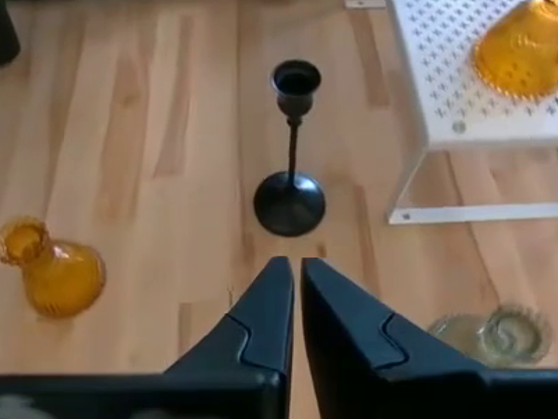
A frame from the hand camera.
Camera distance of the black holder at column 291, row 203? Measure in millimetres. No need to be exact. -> 419 millimeters.
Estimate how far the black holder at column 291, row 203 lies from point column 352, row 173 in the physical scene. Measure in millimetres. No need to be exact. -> 79 millimeters.
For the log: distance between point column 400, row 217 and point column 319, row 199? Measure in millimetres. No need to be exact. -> 78 millimeters.
